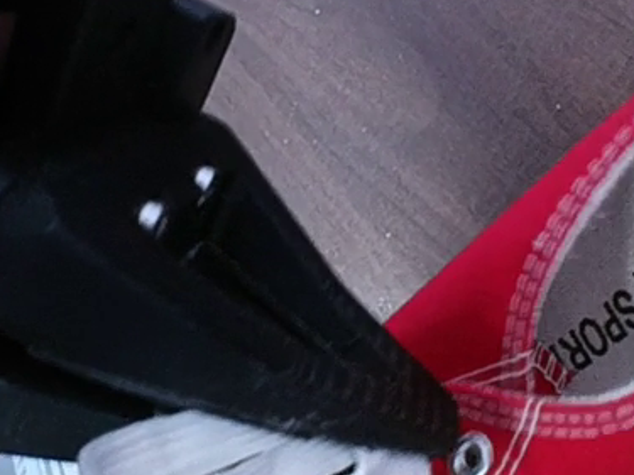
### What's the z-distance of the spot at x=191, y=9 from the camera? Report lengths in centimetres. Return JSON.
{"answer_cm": 10.2}

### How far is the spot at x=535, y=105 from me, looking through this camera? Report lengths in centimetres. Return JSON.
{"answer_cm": 15.9}

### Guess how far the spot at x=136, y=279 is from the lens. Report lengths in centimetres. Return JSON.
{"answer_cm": 7.0}

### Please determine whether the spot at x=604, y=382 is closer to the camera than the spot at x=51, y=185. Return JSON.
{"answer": false}

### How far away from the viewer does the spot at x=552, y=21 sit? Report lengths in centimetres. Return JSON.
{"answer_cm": 15.7}

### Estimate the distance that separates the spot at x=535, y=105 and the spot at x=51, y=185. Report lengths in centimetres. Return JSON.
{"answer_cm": 13.8}

